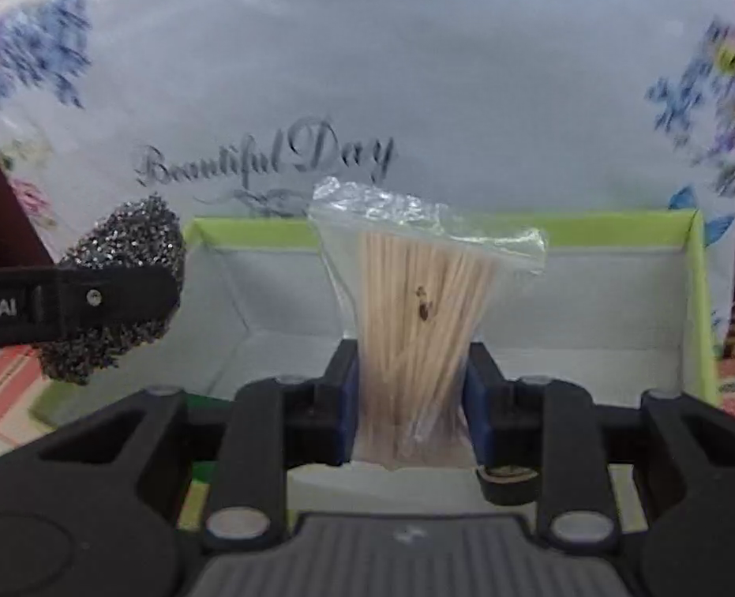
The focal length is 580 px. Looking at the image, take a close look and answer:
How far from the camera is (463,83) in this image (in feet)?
0.757

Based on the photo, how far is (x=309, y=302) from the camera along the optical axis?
13.71 inches

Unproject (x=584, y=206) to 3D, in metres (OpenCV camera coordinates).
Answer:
(0.097, -0.040, 0.248)

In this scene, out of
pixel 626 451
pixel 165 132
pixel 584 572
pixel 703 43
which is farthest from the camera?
pixel 165 132

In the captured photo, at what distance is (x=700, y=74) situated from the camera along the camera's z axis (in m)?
0.191

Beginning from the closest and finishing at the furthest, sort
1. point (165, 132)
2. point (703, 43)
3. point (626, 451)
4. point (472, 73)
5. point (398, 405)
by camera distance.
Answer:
point (626, 451), point (398, 405), point (703, 43), point (472, 73), point (165, 132)

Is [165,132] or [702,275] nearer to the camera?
[702,275]

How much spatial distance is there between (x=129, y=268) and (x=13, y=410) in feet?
1.030

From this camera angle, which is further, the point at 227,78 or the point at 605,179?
the point at 227,78

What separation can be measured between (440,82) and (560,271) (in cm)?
10.4

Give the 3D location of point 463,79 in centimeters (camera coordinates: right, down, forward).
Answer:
(4.0, -9.1, 23.0)

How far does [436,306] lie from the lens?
5.26 inches

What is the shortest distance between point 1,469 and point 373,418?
0.086 metres

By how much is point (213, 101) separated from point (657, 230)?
0.733 ft

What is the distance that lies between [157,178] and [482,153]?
0.644 ft

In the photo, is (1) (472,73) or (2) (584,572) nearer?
(2) (584,572)

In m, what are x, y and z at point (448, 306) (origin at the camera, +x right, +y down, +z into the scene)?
(0.018, 0.002, 0.133)

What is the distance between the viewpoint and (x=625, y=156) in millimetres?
225

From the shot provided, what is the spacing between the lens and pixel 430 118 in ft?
0.811

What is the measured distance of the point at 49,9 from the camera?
0.933ft

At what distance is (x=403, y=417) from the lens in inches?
5.21

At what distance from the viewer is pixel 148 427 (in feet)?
0.262

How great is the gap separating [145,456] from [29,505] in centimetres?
1.8
